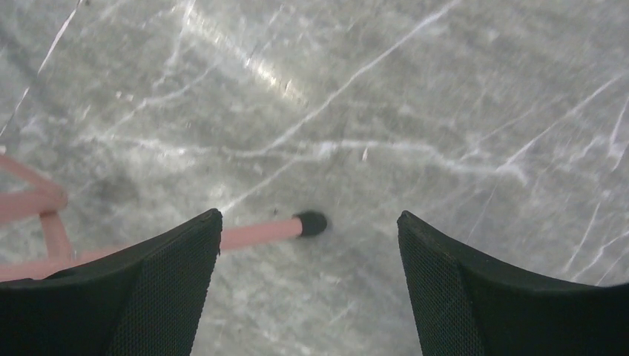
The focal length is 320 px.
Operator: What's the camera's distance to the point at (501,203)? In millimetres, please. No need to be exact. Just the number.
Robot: 237
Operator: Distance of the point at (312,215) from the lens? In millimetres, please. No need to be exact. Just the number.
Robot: 253
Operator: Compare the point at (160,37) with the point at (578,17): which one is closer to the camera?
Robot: point at (578,17)
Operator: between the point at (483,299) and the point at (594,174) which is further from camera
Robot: point at (594,174)
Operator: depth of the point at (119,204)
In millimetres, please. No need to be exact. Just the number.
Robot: 272
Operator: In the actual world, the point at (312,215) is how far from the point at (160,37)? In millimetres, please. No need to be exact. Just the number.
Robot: 186
